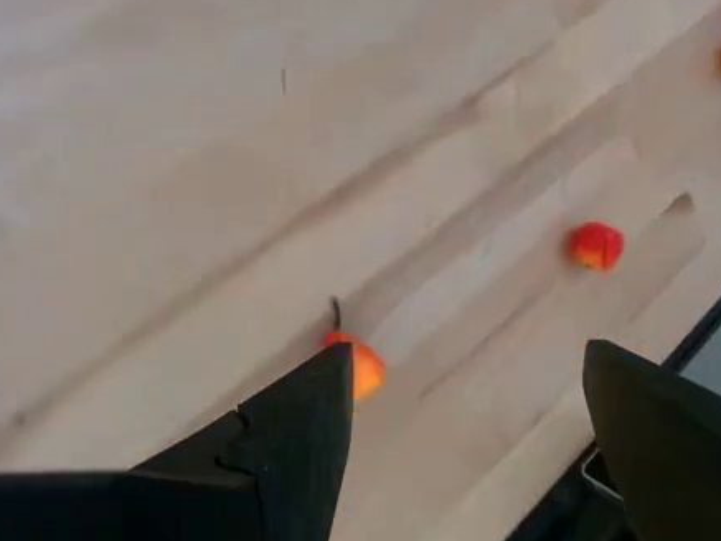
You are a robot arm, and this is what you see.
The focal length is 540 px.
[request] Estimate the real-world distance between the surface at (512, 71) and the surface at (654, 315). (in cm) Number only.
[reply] 19.9
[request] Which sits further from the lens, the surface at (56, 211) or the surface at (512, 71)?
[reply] surface at (512, 71)
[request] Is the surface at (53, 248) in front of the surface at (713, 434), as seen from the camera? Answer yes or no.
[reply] No.
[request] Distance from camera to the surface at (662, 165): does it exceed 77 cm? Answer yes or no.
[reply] No.
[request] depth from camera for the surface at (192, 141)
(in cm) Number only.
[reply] 23.7
